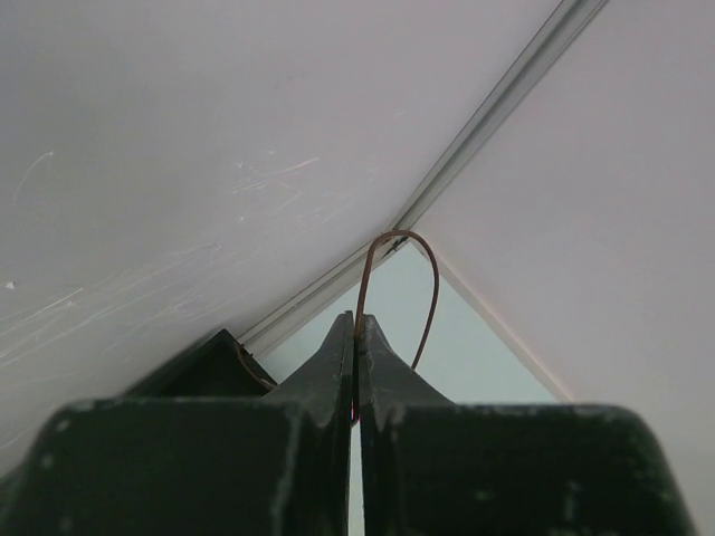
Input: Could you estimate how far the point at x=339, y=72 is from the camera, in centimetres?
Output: about 23.6 centimetres
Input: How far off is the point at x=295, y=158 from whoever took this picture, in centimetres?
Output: about 28.1 centimetres
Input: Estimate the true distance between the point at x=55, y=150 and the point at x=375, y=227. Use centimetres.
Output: about 55.4 centimetres
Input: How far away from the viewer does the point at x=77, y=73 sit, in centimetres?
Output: about 13.1 centimetres
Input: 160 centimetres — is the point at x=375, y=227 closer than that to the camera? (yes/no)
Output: yes
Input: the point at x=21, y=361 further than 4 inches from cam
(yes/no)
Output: yes
